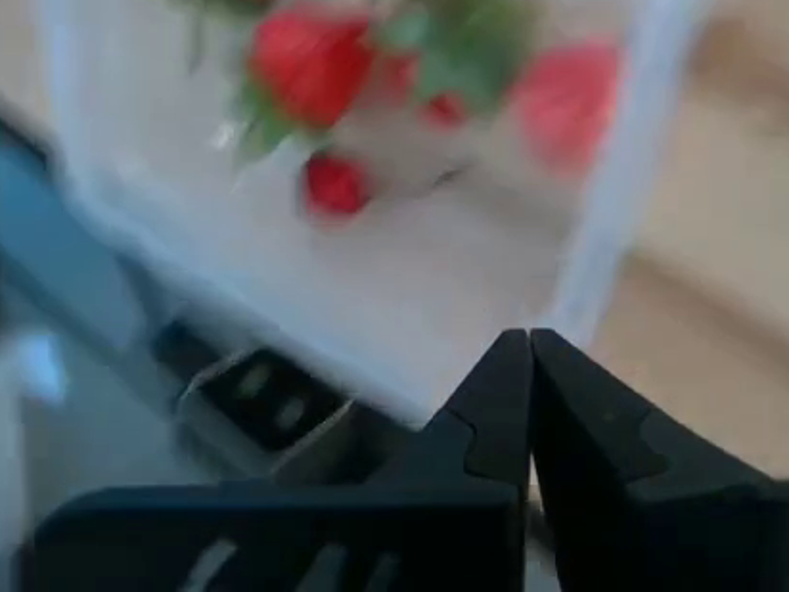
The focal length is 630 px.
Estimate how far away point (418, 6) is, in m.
0.171
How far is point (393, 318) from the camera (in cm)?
22.0
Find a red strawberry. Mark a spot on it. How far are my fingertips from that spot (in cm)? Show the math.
Where the fingertips would meet: pixel (537, 356), depth ≈ 10.9 cm
Red strawberry: pixel (334, 179), depth ≈ 20.3 cm
Ahead = object depth − fingertip depth = 20.3 − 10.9 = 9.4 cm
Right of the fingertips ≈ -5.7 cm
Down from the fingertips ≈ -4.2 cm
Distance = √(ahead² + right² + down²) = √(9.4² + (-5.7)² + (-4.2)²) = 11.8 cm
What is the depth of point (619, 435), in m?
0.069
